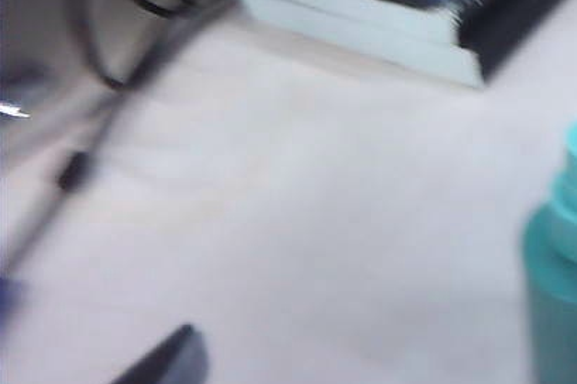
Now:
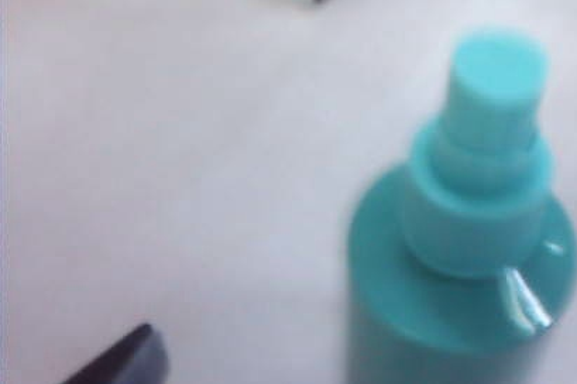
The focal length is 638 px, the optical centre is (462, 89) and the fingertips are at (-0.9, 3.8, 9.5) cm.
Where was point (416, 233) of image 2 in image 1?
[559, 239]
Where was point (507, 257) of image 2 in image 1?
out of view
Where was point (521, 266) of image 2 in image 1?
out of view
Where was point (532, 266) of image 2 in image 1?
out of view
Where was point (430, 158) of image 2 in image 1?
[562, 195]
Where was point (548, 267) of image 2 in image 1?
out of view
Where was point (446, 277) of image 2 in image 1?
out of view
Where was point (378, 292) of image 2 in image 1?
[543, 277]
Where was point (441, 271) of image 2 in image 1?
[576, 261]
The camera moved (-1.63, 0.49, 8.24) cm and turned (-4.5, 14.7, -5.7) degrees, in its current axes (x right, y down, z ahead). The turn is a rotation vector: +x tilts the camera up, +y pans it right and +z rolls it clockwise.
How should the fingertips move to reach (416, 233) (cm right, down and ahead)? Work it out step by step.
In image 1: (559, 239)
Lens distortion: small
Without the rotation = (559, 239) rotated by (4.5, -14.7, 5.7) degrees = (382, 187)
Shift in y = 187 - 233 = -46 px
Pixels from centre = 187 - 89 = 98 px
Depth = (focal length · move down - pixels from centre · move ahead) / shift = (638 · 0.49 - 98 · 8.24) / (-46) = (312.62 - 807.52) / (-46) = -494.9 / (-46) = 10.8 cm
Right of the camera = (x - centre x) · depth / focal length = (416 - 462) · 10.8 / 638 = -0.8 cm
Down from the camera = (y - centre y) · depth / focal length = (233 - 89) · 10.8 / 638 = 2.4 cm
From the fingertips = (right, down, depth) - fingertips = (-0.8, 2.4, 10.8) - (-0.9, 3.8, 9.5) = (0.1, -1.4, 1.3) cm
Would the fingertips close on that exact spot? no
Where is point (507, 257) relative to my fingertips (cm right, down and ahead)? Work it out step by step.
In image 1: out of view, so can't triangulate
Depth ≈ 11.0 cm
Right of the camera = (x - centre x) · depth / focal length = (507 - 462) · 11.0 / 638 = 0.8 cm
Down from the camera = (y - centre y) · depth / focal length = (257 - 89) · 11.0 / 638 = 2.9 cm
From the fingertips = (right, down, depth) - fingertips = (0.8, 2.9, 11.0) - (-0.9, 3.8, 9.5) = (1.7, -0.9, 1.5) cm
Would the fingertips close on that exact spot? no
